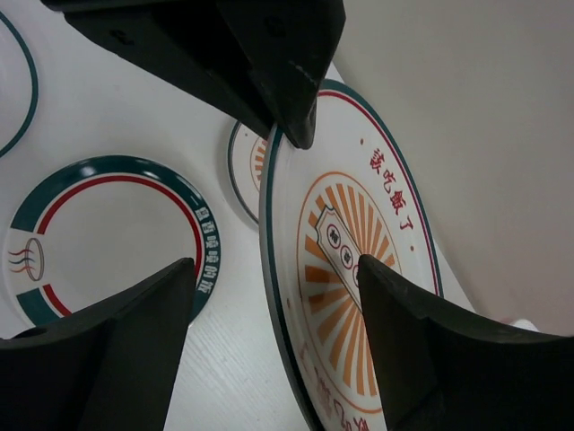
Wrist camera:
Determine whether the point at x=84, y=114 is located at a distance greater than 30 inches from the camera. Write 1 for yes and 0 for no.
0
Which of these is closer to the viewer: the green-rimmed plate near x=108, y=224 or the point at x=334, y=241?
point at x=334, y=241
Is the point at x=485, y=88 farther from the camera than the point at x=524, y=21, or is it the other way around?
point at x=485, y=88
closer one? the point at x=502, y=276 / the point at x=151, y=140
point at x=151, y=140
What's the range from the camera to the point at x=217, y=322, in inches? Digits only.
14.4
